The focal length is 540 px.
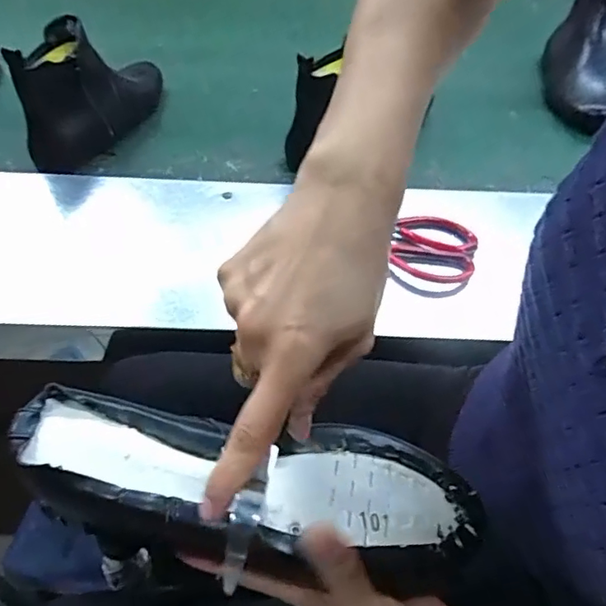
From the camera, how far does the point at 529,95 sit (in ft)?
3.08

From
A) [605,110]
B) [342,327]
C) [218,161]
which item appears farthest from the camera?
[605,110]

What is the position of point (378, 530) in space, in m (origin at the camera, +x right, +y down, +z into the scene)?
(0.038, 0.122, 0.281)

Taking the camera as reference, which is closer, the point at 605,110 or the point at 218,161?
the point at 218,161

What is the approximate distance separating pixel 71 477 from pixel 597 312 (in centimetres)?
25.2

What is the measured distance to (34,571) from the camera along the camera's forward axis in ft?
2.71

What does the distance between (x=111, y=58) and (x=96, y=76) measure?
24.5 centimetres

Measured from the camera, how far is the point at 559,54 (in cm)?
95.4

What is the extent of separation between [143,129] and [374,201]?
0.60m

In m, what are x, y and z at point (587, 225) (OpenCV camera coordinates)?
(0.100, -0.026, 0.209)

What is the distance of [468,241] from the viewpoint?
618 mm

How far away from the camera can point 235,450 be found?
0.767ft

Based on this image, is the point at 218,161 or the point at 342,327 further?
the point at 218,161

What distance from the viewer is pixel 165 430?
30.2 cm

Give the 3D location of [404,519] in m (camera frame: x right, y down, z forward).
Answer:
(0.053, 0.119, 0.290)

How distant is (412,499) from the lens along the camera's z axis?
0.983ft

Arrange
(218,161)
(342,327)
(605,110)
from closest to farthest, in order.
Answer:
(342,327)
(218,161)
(605,110)

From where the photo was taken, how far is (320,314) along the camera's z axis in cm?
23.9

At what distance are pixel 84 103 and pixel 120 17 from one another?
1.256ft

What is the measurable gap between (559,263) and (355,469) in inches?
6.01

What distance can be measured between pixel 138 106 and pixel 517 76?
0.62m

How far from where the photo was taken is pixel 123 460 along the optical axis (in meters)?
0.28
